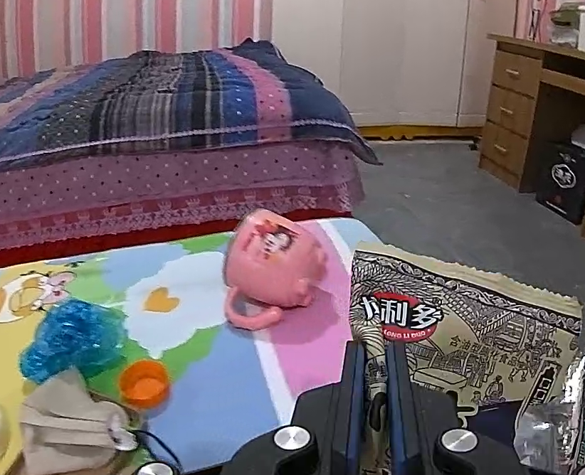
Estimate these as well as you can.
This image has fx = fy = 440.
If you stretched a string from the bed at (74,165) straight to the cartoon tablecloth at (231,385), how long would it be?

approximately 0.912 metres

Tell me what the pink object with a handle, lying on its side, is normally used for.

It looks like a cup or mug, which is normally used for drinking.

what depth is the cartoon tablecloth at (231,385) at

approximately 0.314 metres

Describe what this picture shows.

A robot's gripper is at a printed bag near a colorful cartoon-patterned surface holding a pink cup, an orange cap and crumpled blue plastic, with a bed and a wooden desk behind.

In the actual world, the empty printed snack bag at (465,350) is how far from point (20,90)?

approximately 2.246 metres

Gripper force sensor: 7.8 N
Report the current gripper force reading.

The gripper force sensor reads 7.8 N.

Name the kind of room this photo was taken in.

A bedroom

